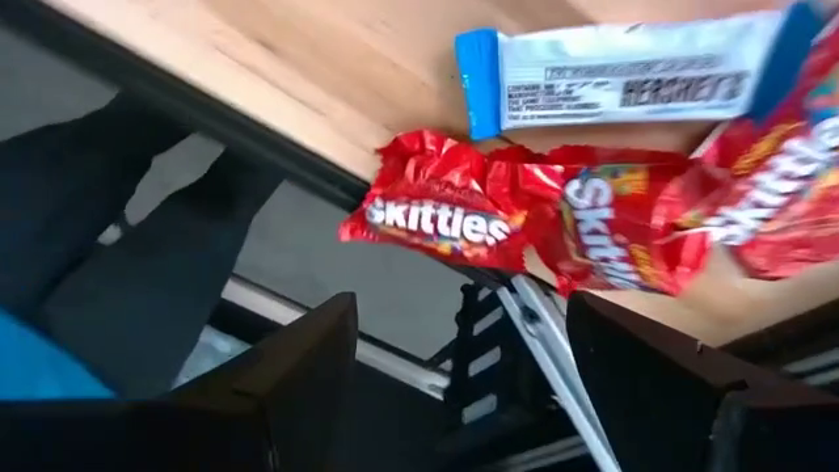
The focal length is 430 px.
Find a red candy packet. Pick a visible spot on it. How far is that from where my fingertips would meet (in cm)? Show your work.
Where the fingertips would meet: at (468, 308), depth ~ 10.9 cm
Red candy packet: at (433, 210), depth ~ 15.6 cm
Ahead = object depth - fingertip depth = 15.6 - 10.9 = 4.7 cm
Right of the fingertips ~ -0.8 cm
Down from the fingertips ~ -2.8 cm
Distance = sqrt(ahead**2 + right**2 + down**2) = sqrt(4.7**2 + (-0.8)**2 + (-2.8)**2) = 5.5 cm
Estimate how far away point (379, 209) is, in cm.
16.3
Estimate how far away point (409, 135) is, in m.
0.150
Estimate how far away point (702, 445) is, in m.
0.062
